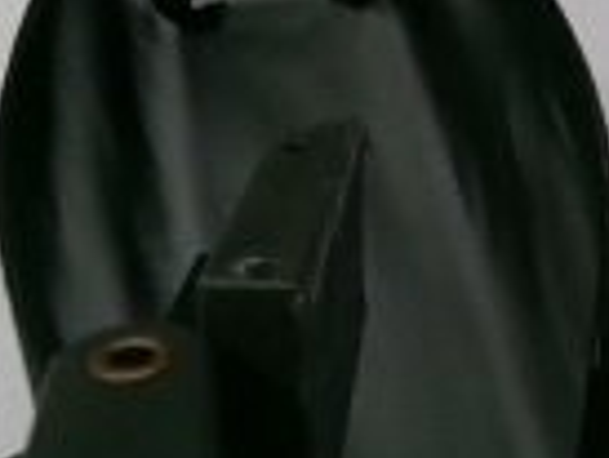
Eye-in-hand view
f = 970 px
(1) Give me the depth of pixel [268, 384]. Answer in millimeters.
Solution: 76 mm
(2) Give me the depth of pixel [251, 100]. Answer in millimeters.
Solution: 241 mm
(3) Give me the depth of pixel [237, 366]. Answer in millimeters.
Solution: 76 mm
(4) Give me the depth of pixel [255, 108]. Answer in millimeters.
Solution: 239 mm
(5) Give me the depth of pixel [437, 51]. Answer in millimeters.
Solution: 230 mm
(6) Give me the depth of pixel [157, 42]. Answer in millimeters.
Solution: 246 mm
